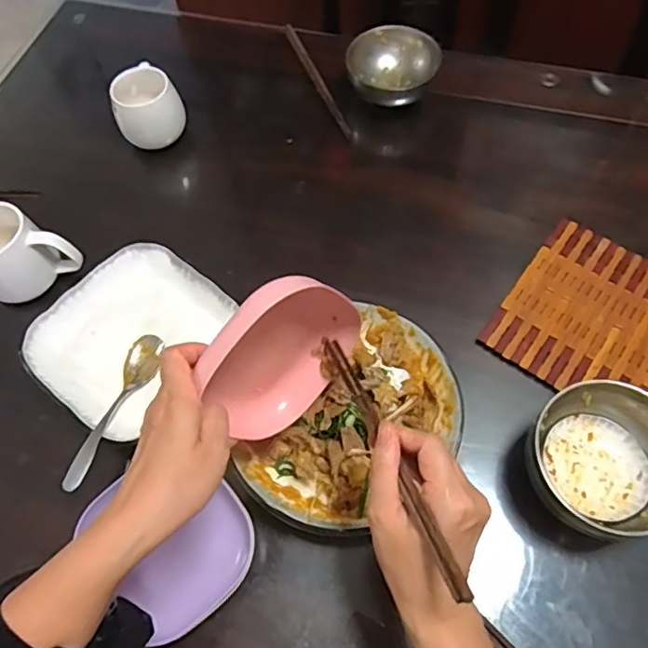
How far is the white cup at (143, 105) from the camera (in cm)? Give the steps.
Edge pixels: (126, 69), (166, 148)
Physical size across the line of sight ≈ 11.8 cm
Size in the image = √((166 - 126)² + (148 - 69)²) = 89 px
Focal length ≈ 570 px
Distance from the camera = focal length × physical size / size in the image = 570 × 11.8 / 89 = 75.6 cm
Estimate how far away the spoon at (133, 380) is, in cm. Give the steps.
Edge pixels: (152, 334), (71, 493)
Physical size across the line of sight ≈ 18.1 cm
Size in the image = √((152 - 71)² + (493 - 334)²) = 178 px
Distance from the camera = focal length × physical size / size in the image = 570 × 18.1 / 178 = 58.0 cm
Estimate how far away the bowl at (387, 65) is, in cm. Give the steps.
Edge pixels: (344, 62), (441, 62)
Physical size across the line of sight ≈ 13.5 cm
Size in the image = 441 - 344 = 97 px
Distance from the camera = focal length × physical size / size in the image = 570 × 13.5 / 97 = 79.3 cm
